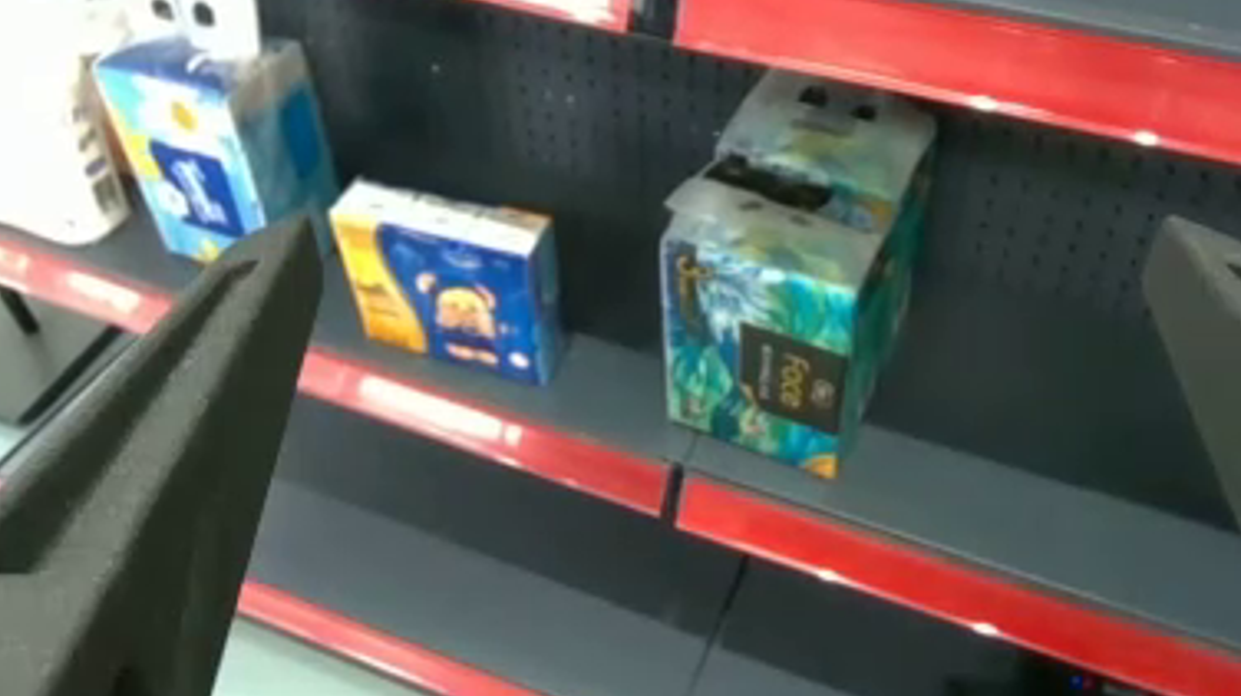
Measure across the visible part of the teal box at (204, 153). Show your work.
Physical size ≈ 14.7 cm
Opposite edges: (134, 171), (323, 124)
Size in the image = √((323 - 134)² + (171 - 124)²) = 195 px
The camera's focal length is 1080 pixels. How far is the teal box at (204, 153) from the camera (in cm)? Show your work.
Depth = focal length · physical size / size in the image = 1080 · 14.7 / 195 = 81.4 cm
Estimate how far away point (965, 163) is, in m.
0.800
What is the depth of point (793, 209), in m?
0.671
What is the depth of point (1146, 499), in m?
0.756
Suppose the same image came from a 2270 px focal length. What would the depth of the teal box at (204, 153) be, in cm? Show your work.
Depth = focal length · physical size / size in the image = 2270 · 14.7 / 195 = 171.1 cm
